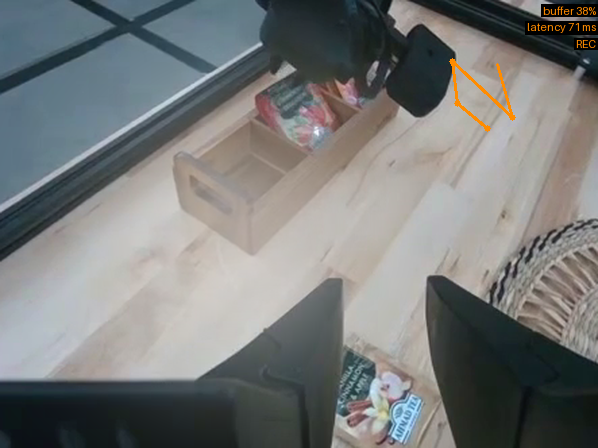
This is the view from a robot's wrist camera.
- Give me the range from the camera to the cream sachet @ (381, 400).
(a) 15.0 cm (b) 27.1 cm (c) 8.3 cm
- (b)
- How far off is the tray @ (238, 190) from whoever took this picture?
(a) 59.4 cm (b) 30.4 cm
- (b)
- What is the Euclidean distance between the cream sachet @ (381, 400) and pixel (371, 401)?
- 0.6 cm
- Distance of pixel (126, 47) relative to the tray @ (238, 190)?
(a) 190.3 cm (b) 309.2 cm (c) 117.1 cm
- (a)
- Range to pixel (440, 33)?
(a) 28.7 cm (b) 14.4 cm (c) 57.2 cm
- (c)
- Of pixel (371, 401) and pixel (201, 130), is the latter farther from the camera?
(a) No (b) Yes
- (b)
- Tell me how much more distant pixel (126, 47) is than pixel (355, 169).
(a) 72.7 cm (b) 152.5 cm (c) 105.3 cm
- (b)
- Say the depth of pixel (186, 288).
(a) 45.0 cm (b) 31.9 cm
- (b)
